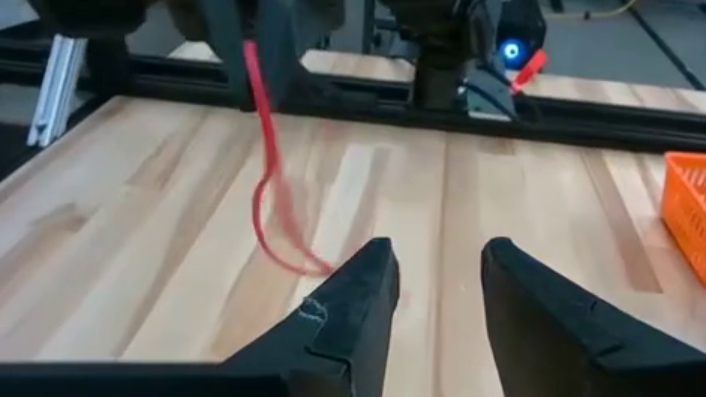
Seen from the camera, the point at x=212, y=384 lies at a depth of 4 cm.
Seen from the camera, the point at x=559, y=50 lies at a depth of 294 cm.
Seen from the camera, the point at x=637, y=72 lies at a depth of 269 cm.
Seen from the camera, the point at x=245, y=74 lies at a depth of 16 cm.
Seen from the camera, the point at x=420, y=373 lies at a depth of 29 cm.
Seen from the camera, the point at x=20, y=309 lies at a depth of 33 cm.
